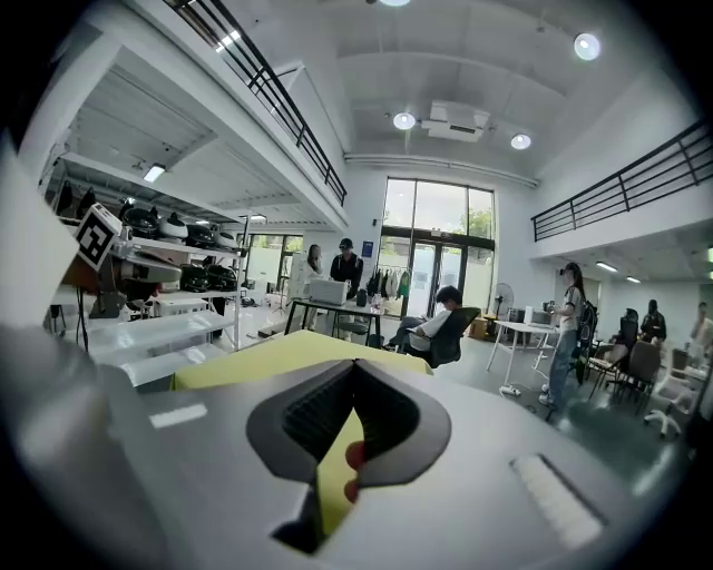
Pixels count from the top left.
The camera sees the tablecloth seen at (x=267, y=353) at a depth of 61 cm.
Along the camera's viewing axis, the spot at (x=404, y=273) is 435 cm out.
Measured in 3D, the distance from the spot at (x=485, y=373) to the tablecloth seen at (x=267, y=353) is 269 cm.
